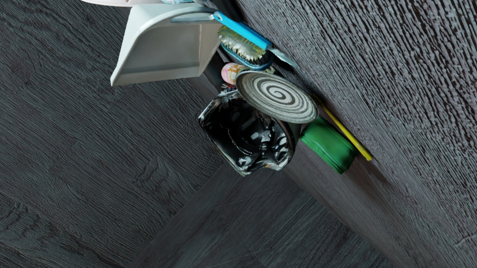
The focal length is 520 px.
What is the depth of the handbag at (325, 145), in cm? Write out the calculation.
Opposite edges: (307, 125), (351, 164)
Actual span across the view ~ 13.2 cm
Span in pixels = sqrt((351 - 307)**2 + (164 - 125)**2) = 59 px
Distance = focal length * actual span / span in pixels = 520 * 13.2 / 59 = 116.3 cm
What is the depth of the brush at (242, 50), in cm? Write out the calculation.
Opposite edges: (218, 36), (270, 67)
Actual span across the view ~ 12.0 cm
Span in pixels = sqrt((270 - 218)**2 + (67 - 36)**2) = 61 px
Distance = focal length * actual span / span in pixels = 520 * 12.0 / 61 = 102.3 cm
